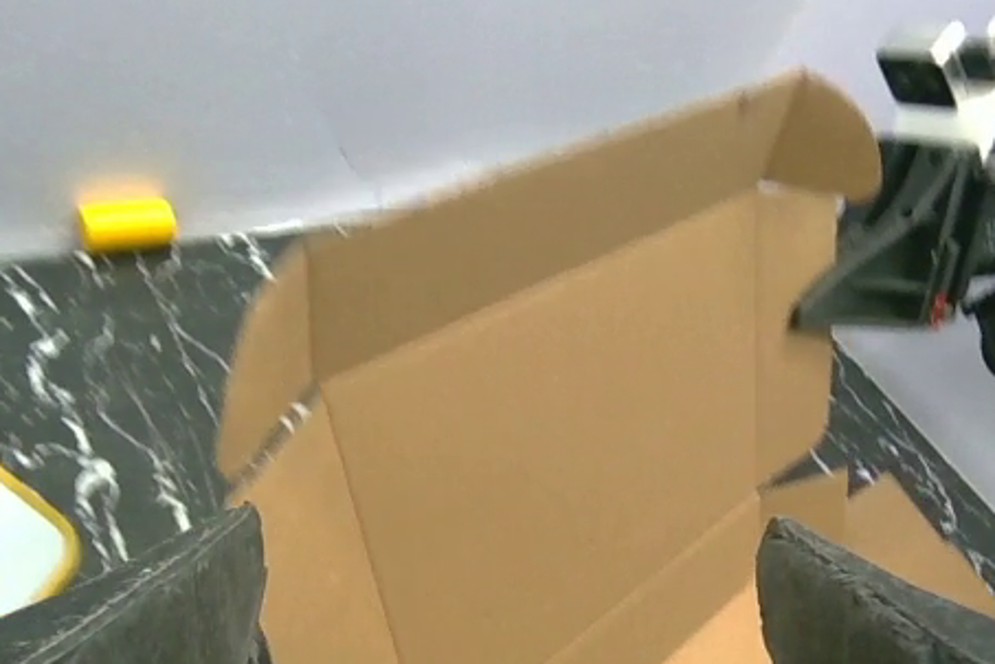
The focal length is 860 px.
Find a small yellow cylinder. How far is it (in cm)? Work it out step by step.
Pixel: (139, 223)
Edge pixels: (82, 230), (176, 220)
Span in the image = sqrt((176 - 82)^2 + (230 - 220)^2) = 95 px
Actual span ≈ 6.1 cm
Distance = focal length * actual span / span in the image = 860 * 6.1 / 95 = 55.2 cm
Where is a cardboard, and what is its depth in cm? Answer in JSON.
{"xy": [515, 508], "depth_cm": 36.5}
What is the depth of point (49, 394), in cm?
50.6
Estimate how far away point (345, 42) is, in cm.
61.2
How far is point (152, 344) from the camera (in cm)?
55.6
